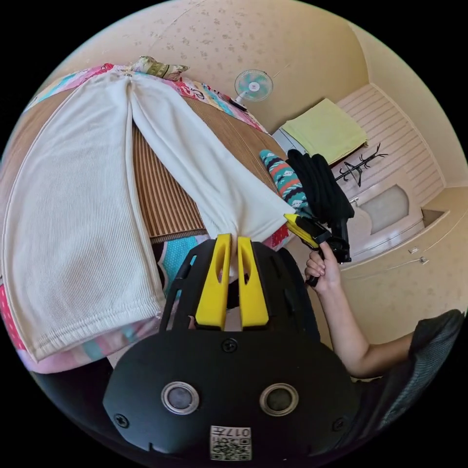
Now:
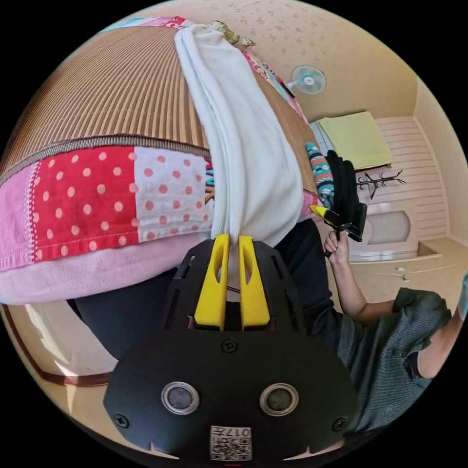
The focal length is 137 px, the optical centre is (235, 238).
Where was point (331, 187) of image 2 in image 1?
[301, 196]
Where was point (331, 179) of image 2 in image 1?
[300, 186]
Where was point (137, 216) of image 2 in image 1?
out of view
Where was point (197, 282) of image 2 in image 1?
on the gripper
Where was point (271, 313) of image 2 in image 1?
on the gripper
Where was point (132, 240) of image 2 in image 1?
out of view
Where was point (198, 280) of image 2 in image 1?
on the gripper
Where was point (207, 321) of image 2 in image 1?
on the gripper
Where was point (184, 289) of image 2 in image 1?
on the gripper
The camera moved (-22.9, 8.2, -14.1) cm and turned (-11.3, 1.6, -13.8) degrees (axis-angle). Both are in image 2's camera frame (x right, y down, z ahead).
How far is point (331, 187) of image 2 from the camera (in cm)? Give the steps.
Match in image 1: (301, 196)
Lens distortion: too large to triangulate
Estimated depth: about 62.6 cm
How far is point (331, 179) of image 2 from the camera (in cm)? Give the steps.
Match in image 1: (300, 186)
Lens distortion: too large to triangulate
Estimated depth: about 63.1 cm
